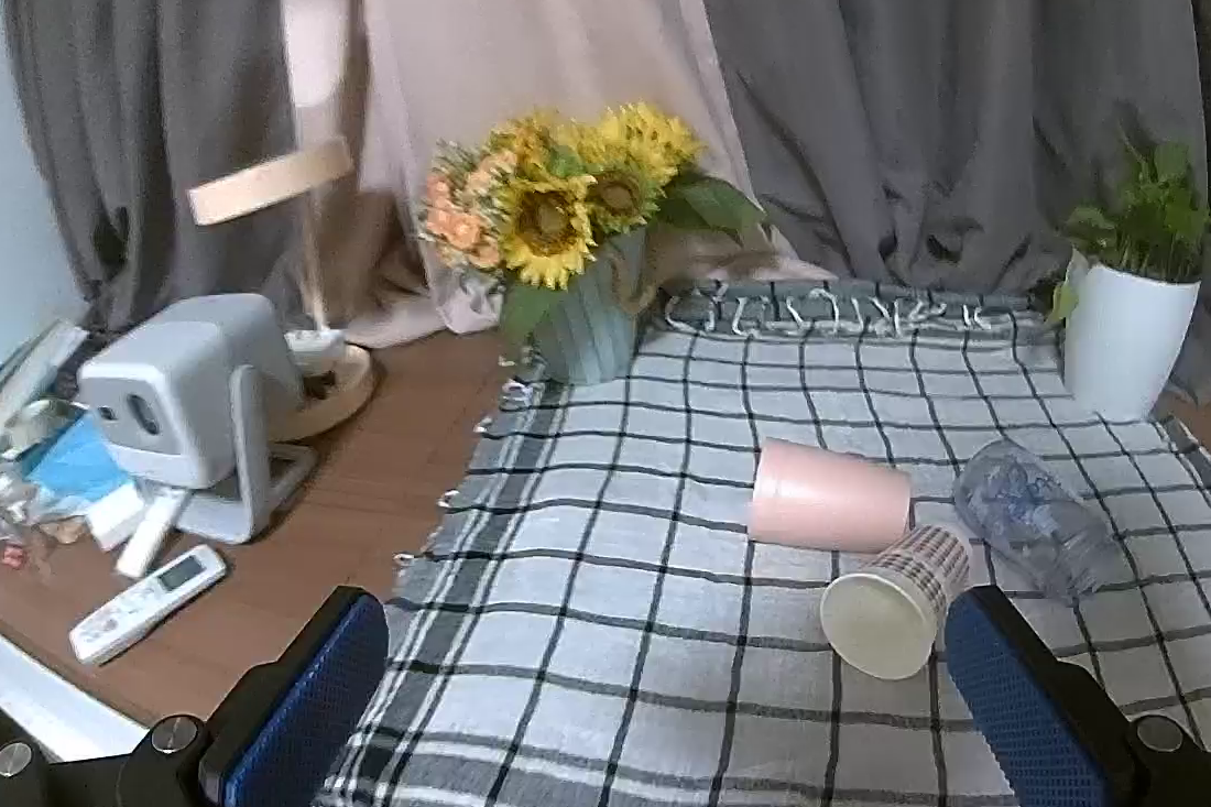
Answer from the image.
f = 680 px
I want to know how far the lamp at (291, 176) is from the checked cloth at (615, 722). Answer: 532 mm
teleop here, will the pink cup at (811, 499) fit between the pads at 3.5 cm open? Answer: no
